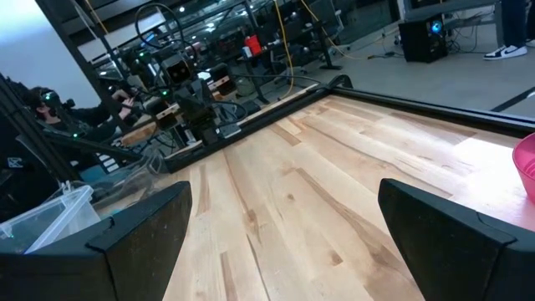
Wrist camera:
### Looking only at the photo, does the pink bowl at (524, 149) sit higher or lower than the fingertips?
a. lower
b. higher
b.

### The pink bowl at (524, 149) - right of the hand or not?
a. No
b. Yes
b.

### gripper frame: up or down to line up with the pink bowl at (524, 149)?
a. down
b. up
a.

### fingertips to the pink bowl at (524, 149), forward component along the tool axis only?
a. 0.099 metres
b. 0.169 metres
b.

